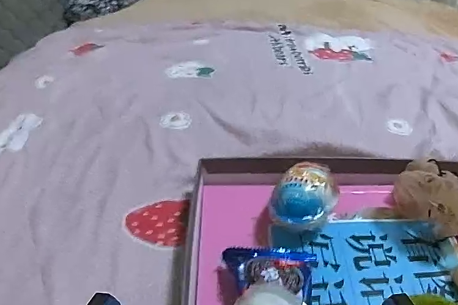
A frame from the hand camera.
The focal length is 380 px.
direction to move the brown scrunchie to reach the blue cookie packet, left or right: left
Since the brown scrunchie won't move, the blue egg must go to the right in the image to meet it.
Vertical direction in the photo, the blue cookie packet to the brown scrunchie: up.
